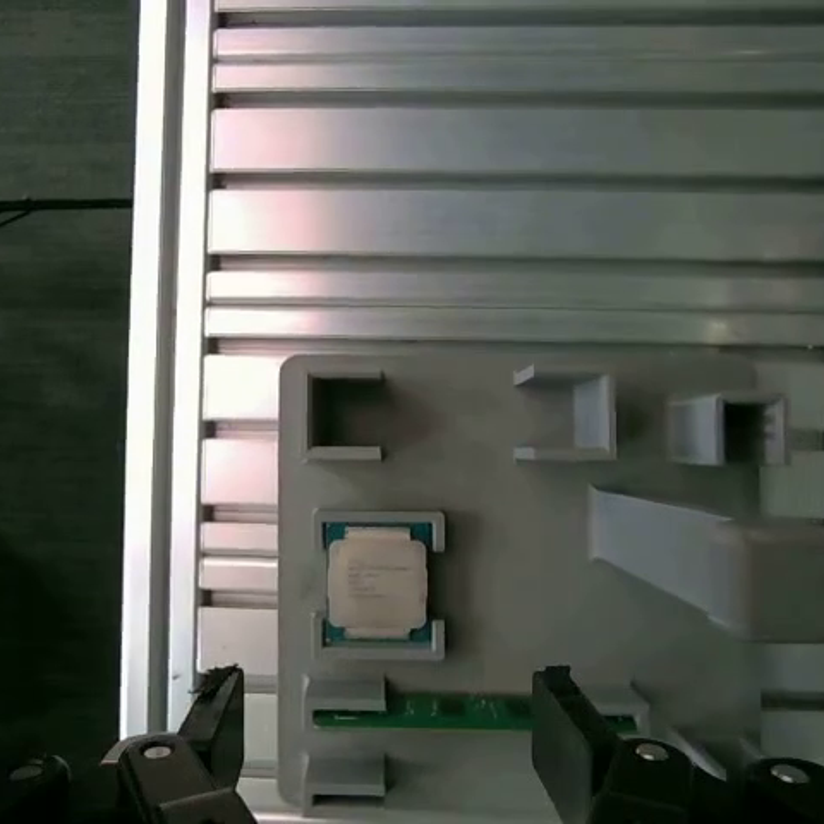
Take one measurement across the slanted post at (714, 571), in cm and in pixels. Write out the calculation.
True span ≈ 2.7 cm
Endpoints: (707, 616), (723, 516)
Apparent span = √((723 − 707)² + (616 − 516)²) = 101 px
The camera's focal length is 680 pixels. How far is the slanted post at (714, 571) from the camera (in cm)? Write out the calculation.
Depth = focal length × true span / apparent span = 680 × 2.7 / 101 = 18.2 cm
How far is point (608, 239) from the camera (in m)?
0.317
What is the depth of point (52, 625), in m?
1.172
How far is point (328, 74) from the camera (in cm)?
32.7
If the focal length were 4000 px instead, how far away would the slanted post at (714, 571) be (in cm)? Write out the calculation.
Depth = focal length × true span / apparent span = 4000 × 2.7 / 101 = 106.9 cm
